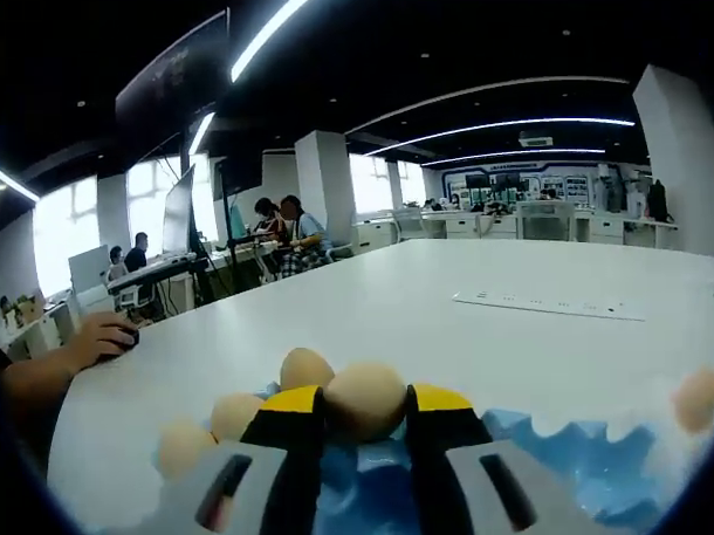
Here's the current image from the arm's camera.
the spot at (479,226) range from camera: 228 centimeters
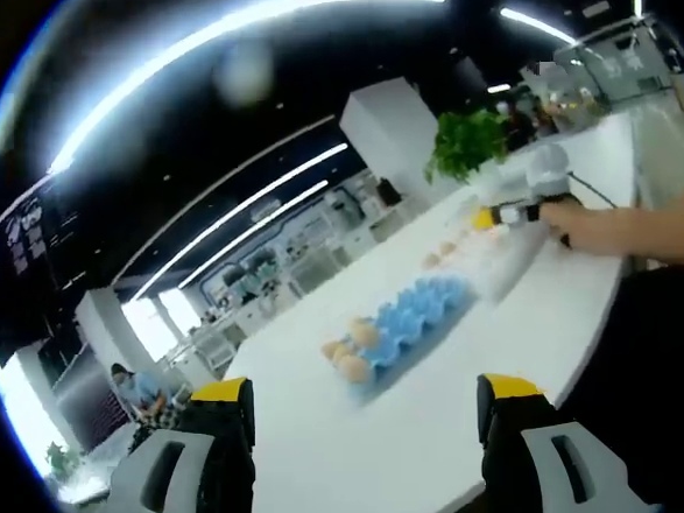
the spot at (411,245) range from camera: 91 centimeters
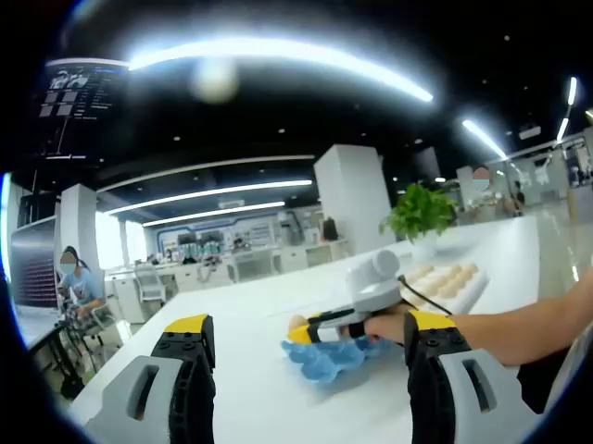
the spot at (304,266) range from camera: 289 centimeters
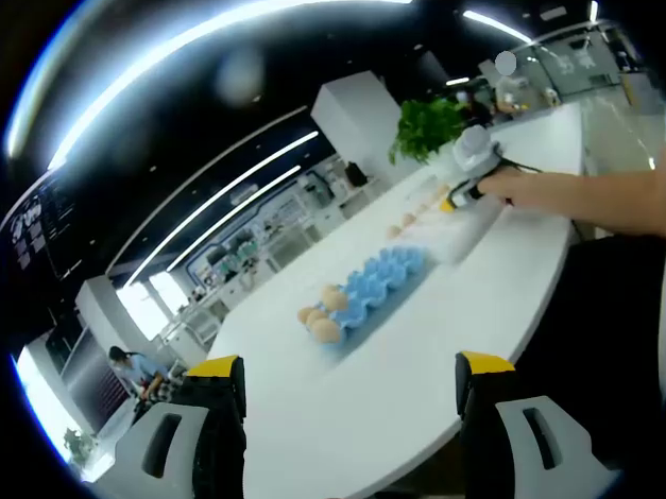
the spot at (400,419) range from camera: 16 centimeters
